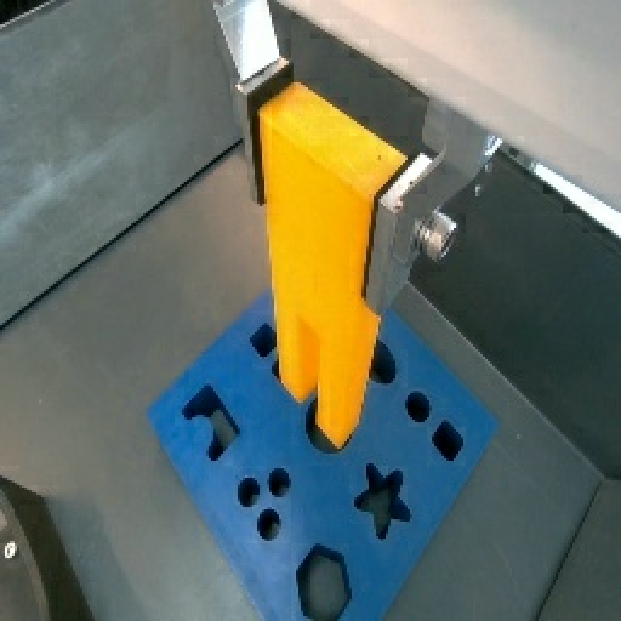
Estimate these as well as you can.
> If I'm looking through this camera, how far away is pixel (576, 418) (centimetres)? Return JSON.
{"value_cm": 36.3}
> Camera-to-pixel (270, 580) range (centimetres)? Return JSON.
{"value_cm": 28.7}
> If I'm looking through this camera, how far away is pixel (614, 377) (centimetres)? Return JSON.
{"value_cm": 32.3}
> Estimate depth: the blue board near (224, 408). Use centimetres. Return JSON.
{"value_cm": 35.2}
> Not the pixel distance, the real one: how far is the blue board near (224, 408) from pixel (561, 236) (centimetres)? Return JSON.
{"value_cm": 31.6}
> Could you tell me how far apart pixel (614, 377) and pixel (270, 580) really are (centimetres)? Return JSON.
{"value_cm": 31.6}
> When you look at this photo, can you tell me which of the two, pixel (600, 479) or pixel (561, 236), is positioned farther away from the camera that took it? Return JSON.
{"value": "pixel (600, 479)"}
